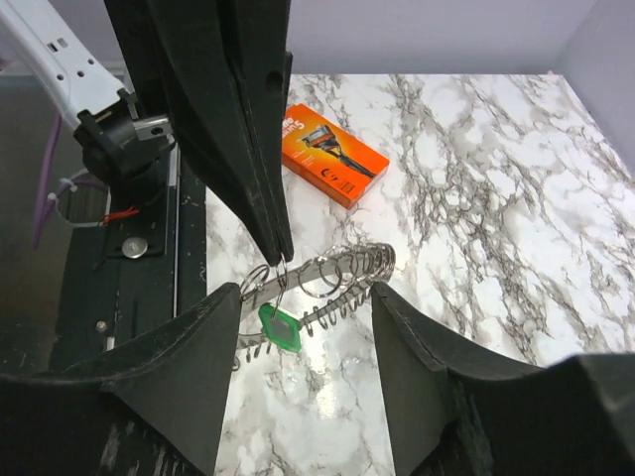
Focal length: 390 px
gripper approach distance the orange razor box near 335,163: 0.369 metres
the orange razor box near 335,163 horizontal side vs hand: Right
